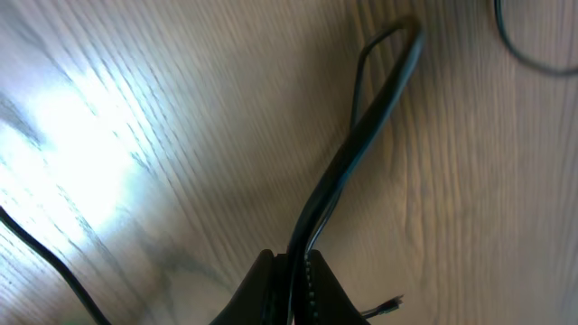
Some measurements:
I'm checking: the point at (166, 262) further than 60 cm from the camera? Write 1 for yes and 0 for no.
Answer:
0
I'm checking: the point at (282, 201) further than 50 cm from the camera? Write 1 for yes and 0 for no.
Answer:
0
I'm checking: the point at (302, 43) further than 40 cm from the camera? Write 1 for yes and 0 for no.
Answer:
0
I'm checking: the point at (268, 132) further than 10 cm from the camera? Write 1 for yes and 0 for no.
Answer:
1
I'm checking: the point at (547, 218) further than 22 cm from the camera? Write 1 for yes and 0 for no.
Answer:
1
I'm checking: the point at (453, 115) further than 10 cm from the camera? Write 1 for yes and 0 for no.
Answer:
1
